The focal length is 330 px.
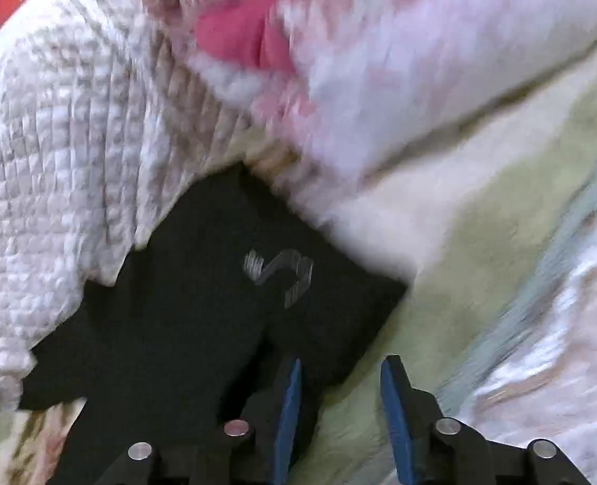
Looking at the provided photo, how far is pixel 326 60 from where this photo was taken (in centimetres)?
16.9

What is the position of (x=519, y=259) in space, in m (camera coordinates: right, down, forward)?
(0.107, 0.005, 0.130)

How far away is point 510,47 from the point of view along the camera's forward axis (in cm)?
16.9

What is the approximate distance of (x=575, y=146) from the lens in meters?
0.15

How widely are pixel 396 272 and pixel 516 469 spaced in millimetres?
125

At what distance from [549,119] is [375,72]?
14.0cm

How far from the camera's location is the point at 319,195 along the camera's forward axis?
275 millimetres

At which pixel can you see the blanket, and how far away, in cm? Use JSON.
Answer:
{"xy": [447, 269], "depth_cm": 15.1}

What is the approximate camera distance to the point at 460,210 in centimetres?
16.2

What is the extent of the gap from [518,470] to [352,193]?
0.22 metres

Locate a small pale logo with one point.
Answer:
(283,274)

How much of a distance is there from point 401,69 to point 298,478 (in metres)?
0.24

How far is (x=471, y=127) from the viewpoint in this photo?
220mm

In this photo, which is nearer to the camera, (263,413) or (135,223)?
(263,413)

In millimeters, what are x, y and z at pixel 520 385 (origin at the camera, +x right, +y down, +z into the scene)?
(99, 63, 110)

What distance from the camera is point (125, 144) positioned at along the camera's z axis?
0.47 m

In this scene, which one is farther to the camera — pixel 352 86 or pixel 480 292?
pixel 352 86

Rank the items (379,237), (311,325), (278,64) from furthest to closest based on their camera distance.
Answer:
(278,64), (379,237), (311,325)

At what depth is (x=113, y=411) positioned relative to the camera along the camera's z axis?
239 millimetres
